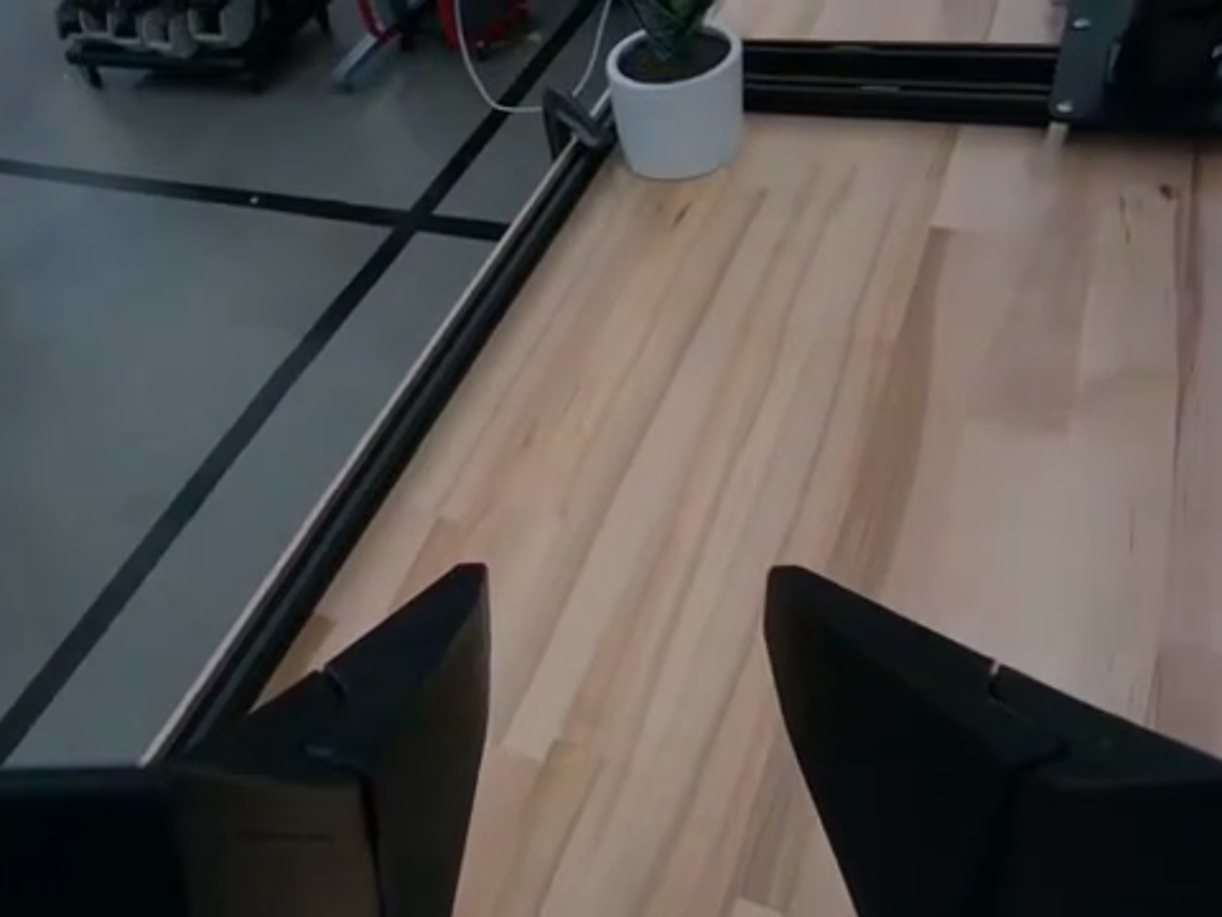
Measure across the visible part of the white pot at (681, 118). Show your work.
Real size: about 9.2 cm
Edges: (614, 110), (743, 95)
Size in pixels = sqrt((743 - 614)^2 + (110 - 95)^2) = 130 px
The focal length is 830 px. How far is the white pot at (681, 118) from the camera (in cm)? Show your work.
Depth = focal length * real size / size in pixels = 830 * 9.2 / 130 = 58.7 cm
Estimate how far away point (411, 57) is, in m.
2.722
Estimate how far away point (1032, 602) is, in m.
0.370
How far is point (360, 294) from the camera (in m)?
2.002
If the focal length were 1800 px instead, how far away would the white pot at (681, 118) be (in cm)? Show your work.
Depth = focal length * real size / size in pixels = 1800 * 9.2 / 130 = 127.4 cm
